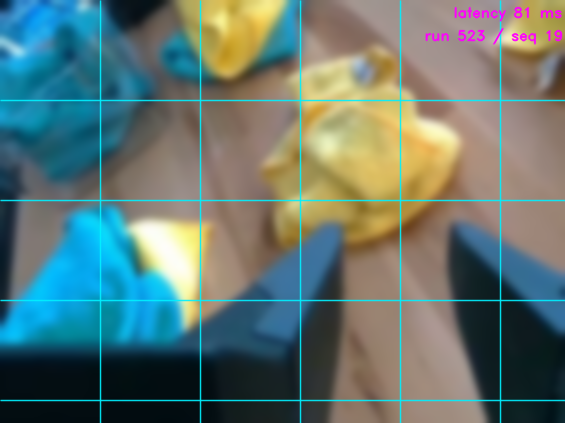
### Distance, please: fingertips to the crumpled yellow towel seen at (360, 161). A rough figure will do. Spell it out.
eighteen centimetres

